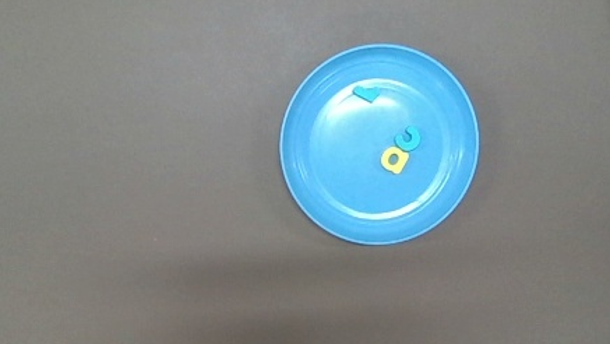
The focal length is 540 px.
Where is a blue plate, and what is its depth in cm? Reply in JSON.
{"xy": [381, 98], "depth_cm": 54.5}
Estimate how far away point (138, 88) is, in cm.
55.0
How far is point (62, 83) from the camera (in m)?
0.550
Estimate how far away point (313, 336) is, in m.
0.591
